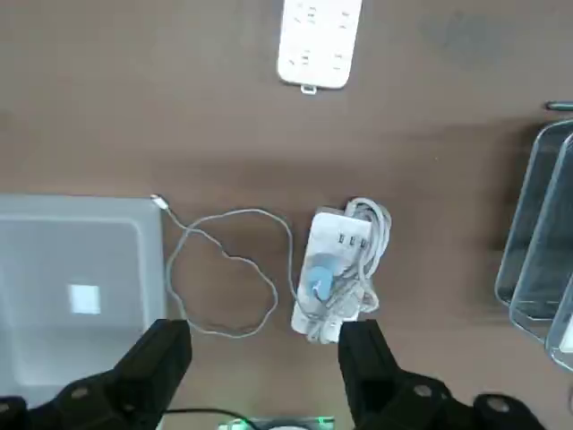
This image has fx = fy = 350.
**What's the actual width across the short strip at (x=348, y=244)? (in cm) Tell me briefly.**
The short strip at (x=348, y=244) measures 9.0 cm across.

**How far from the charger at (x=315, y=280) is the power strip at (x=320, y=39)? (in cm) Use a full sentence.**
The segment joining the power strip at (x=320, y=39) and the charger at (x=315, y=280) has a length of 27.2 cm.

